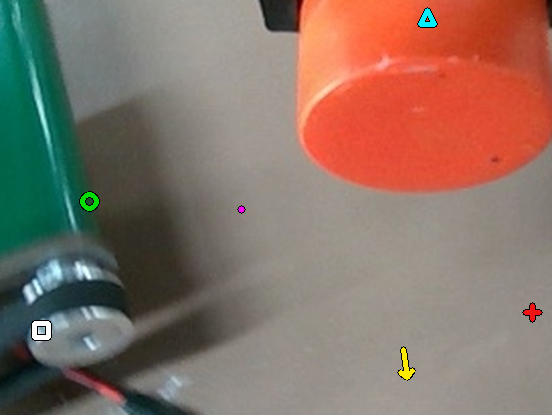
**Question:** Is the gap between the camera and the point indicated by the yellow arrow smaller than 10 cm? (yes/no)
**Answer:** No.

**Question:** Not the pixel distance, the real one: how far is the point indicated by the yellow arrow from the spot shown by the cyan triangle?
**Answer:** 15.3 cm.

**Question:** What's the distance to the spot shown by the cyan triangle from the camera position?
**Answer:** 12.2 cm.

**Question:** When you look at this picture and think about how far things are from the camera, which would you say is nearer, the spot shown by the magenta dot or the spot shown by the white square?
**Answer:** The spot shown by the white square.

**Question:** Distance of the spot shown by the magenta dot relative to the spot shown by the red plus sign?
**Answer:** 11.3 cm.

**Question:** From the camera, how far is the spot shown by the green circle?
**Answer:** 24.3 cm.

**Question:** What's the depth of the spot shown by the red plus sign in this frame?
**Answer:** 24.7 cm.

